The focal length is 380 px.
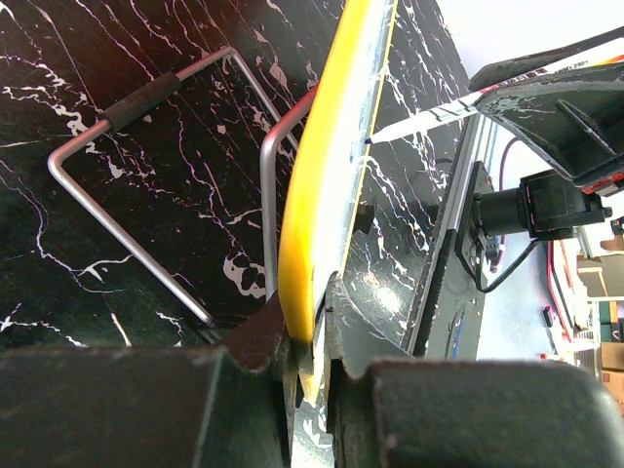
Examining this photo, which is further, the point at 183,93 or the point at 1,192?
the point at 183,93

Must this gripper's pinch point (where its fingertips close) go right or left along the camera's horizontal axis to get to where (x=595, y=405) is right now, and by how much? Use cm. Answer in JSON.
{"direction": "right", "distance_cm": 2.6}

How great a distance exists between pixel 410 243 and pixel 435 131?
0.611 ft

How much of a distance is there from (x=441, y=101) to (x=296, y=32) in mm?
296

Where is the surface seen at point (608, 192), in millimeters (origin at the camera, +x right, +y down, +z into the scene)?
(165, -25, 209)

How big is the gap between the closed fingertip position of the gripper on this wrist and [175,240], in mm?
98

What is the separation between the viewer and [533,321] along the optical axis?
721mm

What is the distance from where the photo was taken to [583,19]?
0.57 metres

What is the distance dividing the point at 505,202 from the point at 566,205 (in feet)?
0.26

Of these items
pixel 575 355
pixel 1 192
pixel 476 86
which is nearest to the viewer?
pixel 1 192

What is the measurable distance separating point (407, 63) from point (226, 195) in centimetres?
34.4

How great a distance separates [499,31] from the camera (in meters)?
0.62

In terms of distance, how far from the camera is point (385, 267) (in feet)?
1.20

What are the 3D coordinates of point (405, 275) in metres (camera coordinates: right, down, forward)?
(0.095, 0.039, 0.393)

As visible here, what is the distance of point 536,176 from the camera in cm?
47.6

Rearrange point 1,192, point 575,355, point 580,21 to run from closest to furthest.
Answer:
point 1,192 → point 580,21 → point 575,355

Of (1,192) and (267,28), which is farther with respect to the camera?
(267,28)

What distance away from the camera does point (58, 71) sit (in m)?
0.18

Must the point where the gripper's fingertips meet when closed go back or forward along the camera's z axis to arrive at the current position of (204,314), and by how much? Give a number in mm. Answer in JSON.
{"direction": "forward", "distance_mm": 66}

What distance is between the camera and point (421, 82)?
1.629 feet

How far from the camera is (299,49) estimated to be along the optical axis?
316mm

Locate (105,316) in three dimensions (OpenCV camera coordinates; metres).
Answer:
(-0.098, 0.037, 0.178)

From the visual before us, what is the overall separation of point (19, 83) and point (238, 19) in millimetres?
156

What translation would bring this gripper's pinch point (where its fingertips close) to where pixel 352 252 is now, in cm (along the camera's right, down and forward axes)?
(3.6, -0.7, 18.0)

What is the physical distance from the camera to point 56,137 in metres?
0.17

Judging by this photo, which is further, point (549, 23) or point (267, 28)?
point (549, 23)

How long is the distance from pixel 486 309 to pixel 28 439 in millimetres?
585
